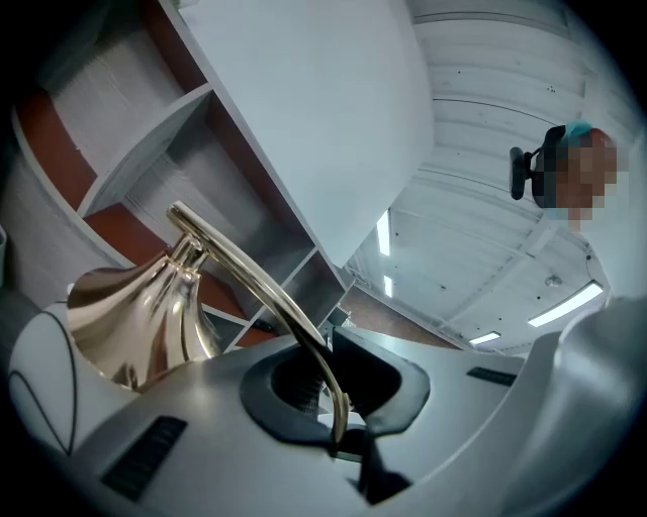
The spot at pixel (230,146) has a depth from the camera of 20cm.
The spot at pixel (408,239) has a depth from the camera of 251cm.
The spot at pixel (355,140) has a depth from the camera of 45cm.
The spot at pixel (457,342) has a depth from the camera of 331cm.
